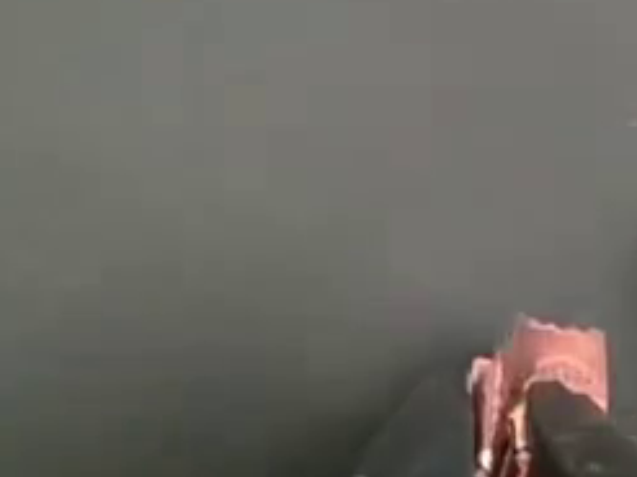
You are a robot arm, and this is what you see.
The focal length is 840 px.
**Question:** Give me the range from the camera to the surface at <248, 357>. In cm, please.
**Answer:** 12.3 cm

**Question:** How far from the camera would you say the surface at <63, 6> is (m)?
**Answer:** 0.127 m

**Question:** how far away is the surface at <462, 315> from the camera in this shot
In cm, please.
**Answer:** 12.9 cm

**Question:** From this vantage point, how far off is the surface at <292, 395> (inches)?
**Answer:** 4.8 in

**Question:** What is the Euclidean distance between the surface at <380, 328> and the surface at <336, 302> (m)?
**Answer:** 0.008 m

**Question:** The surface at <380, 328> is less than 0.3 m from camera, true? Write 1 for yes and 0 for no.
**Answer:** 1

